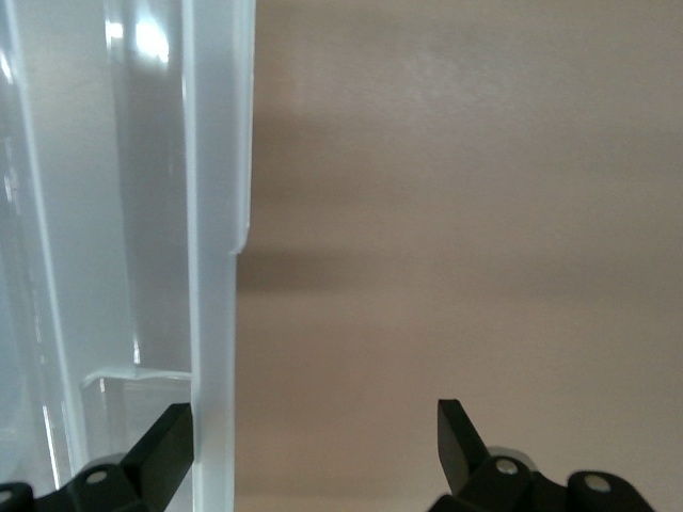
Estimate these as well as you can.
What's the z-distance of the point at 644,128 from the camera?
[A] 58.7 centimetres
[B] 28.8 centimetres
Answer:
[B] 28.8 centimetres
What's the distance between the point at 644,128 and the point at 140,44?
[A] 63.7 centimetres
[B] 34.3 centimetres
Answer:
[B] 34.3 centimetres
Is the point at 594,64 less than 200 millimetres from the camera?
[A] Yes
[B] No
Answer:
[B] No
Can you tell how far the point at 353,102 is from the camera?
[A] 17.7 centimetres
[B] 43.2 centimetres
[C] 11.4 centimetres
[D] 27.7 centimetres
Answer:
[D] 27.7 centimetres
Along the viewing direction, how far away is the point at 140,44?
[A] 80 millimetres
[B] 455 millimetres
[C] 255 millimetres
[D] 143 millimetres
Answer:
[C] 255 millimetres
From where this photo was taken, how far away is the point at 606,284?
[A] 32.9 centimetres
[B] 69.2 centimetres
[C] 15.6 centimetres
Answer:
[A] 32.9 centimetres
